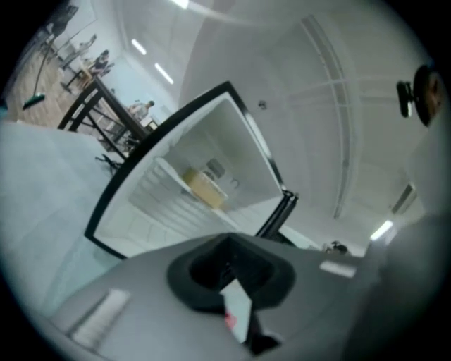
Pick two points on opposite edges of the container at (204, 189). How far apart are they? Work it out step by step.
True span ≈ 5.2 cm
Edges: (196, 196), (211, 180)
Span in pixels = √((211 - 196)² + (196 - 180)²) = 22 px
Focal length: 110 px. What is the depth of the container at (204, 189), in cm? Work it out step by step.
Distance from the camera = focal length × true span / span in pixels = 110 × 5.2 / 22 = 26.0 cm
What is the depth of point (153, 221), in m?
0.338
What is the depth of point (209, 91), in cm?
16.9
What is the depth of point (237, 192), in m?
0.503
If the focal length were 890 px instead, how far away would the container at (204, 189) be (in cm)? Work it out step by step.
Distance from the camera = focal length × true span / span in pixels = 890 × 5.2 / 22 = 210.4 cm
